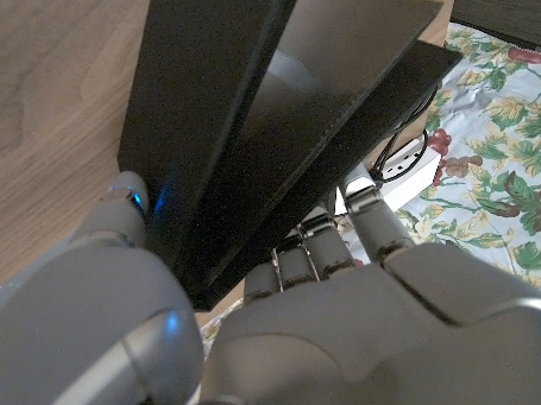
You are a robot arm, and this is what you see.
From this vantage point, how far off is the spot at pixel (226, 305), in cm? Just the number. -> 42.4
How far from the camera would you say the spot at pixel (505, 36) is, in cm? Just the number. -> 143.2
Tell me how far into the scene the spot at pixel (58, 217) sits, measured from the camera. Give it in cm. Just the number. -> 19.5
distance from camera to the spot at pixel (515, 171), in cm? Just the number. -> 40.9
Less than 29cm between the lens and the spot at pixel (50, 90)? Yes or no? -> yes
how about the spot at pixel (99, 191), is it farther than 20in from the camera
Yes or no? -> no
